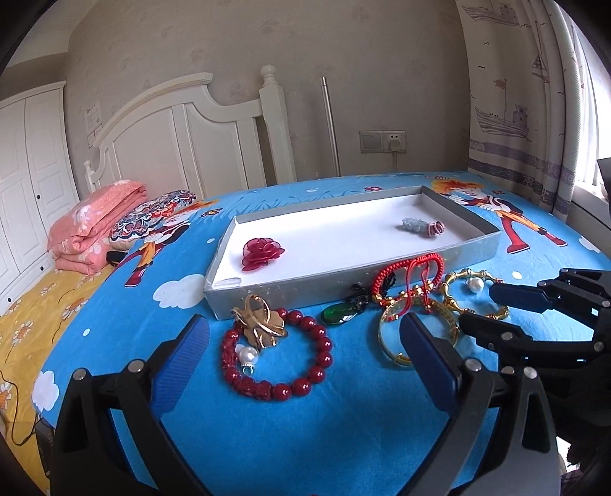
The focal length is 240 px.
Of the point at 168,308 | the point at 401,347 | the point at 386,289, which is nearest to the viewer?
the point at 401,347

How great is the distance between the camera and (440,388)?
0.205ft

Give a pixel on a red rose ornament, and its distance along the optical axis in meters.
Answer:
[262,254], 0.242 meters

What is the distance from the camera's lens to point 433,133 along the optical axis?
71.8cm

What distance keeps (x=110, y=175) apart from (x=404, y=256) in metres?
1.667

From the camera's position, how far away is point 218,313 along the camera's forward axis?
7.24 inches

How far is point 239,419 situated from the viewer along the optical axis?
111 mm

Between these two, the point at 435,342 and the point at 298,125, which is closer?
the point at 435,342

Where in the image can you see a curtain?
(535, 115)

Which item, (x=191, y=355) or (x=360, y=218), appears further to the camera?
(x=360, y=218)

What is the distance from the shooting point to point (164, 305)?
21.6cm

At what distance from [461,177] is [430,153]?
0.336 m

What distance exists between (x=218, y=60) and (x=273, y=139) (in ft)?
1.604

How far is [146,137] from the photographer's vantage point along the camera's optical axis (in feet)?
2.947

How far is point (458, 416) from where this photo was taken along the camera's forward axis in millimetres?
41

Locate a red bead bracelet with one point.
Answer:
(325, 343)

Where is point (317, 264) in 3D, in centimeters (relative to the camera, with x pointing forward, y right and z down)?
(24.0, 1.3, 1.4)

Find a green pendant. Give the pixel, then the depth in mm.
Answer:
[340,315], 171 mm

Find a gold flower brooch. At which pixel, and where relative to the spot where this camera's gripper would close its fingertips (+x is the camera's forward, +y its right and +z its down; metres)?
(260, 324), offset (0.021, -0.030, 0.015)

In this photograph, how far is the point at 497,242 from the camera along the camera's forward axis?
0.187 metres

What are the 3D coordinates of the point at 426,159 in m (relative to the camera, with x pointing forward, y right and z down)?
(0.776, 0.472, -0.356)

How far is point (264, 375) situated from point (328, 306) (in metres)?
0.077

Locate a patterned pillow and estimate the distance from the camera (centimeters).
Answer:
[153, 218], 62.9 centimeters
